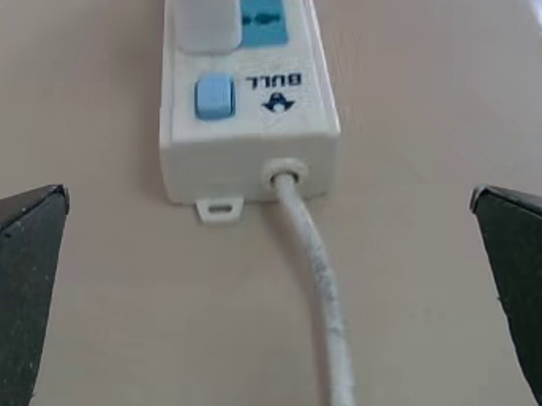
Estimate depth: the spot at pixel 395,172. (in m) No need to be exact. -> Approx. 0.22 m
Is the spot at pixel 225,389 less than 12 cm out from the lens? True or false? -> False
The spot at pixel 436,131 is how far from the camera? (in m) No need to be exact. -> Approx. 0.23 m
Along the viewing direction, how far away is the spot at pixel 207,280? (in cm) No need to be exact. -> Approx. 19 cm
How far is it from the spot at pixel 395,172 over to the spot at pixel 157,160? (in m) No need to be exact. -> Approx. 0.08 m
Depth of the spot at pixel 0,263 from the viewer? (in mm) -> Approx. 72 mm
